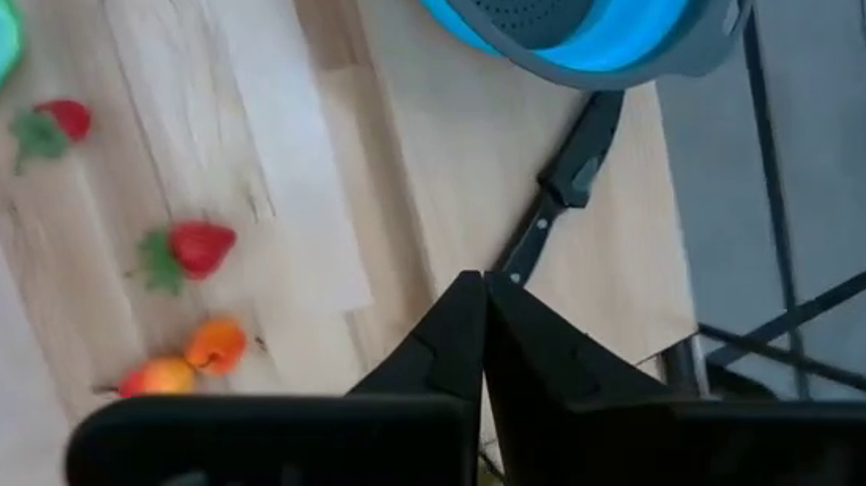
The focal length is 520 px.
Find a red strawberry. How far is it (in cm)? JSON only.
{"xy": [49, 128], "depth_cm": 24.7}
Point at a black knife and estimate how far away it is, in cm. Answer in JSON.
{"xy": [571, 169], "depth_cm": 31.9}
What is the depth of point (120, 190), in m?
0.276
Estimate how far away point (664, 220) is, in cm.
37.2
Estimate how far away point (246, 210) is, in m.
0.302
